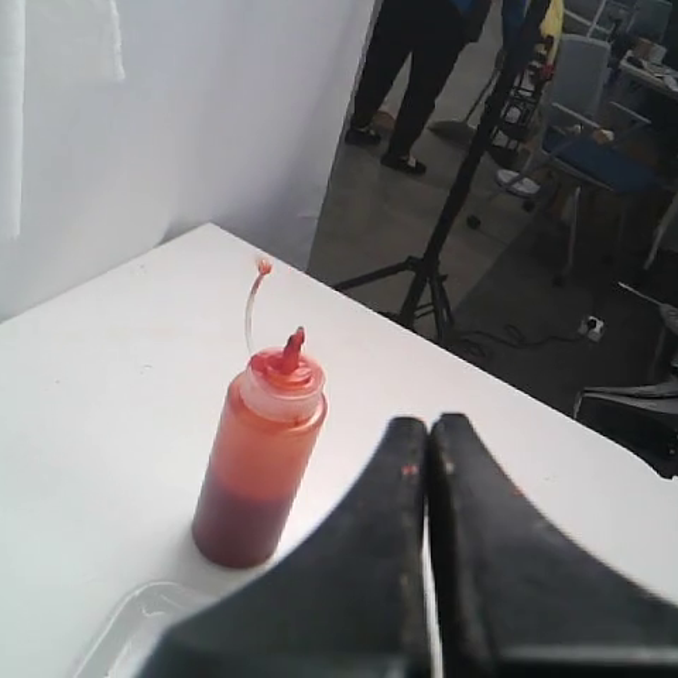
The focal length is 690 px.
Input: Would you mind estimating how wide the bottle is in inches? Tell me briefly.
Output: 2.5 inches or so.
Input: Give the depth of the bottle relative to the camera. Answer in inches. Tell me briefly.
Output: Maybe 18.4 inches.
